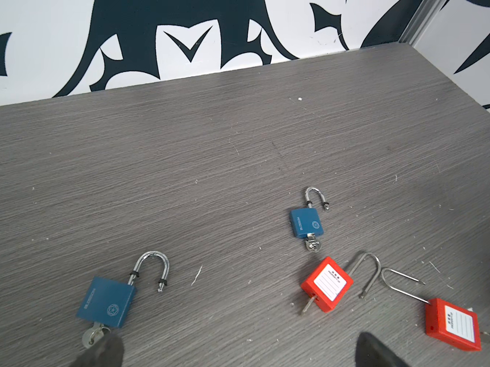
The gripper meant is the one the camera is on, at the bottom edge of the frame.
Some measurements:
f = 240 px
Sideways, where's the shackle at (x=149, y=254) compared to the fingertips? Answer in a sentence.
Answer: Seen from the wrist camera, the shackle at (x=149, y=254) is offset from the fingertips by 0.096 m left.
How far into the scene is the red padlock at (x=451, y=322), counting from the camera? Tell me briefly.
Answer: The depth of the red padlock at (x=451, y=322) is 0.274 m.
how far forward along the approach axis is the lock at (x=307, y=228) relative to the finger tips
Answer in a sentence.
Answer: Moving straight along its axis, the tool tip reaches the level of the lock at (x=307, y=228) after 0.210 m.
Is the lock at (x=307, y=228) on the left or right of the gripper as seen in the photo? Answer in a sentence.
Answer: From the hand's current position, the lock at (x=307, y=228) is to the right.
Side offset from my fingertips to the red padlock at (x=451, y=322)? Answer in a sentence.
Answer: The lateral move that lines the hand up with the red padlock at (x=451, y=322) is 0.244 m right.
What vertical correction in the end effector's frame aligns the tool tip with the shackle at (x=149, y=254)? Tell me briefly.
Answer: Go 0.083 m down.
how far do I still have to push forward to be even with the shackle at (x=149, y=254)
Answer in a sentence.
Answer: The forward distance from the fingertips along the approach axis to the shackle at (x=149, y=254) is 0.171 m.
